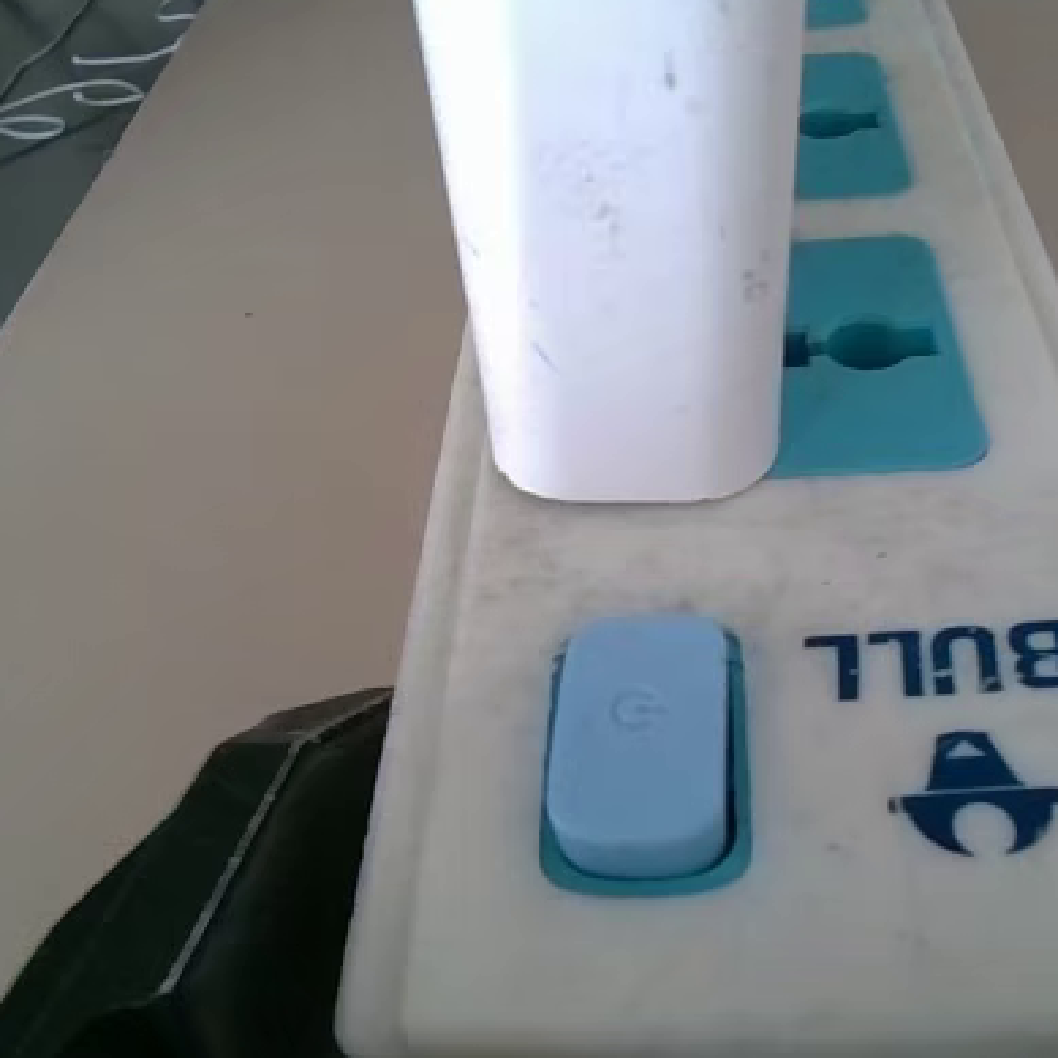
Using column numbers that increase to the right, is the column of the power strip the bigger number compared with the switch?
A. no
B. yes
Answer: B. yes
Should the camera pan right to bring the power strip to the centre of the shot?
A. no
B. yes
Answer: B. yes
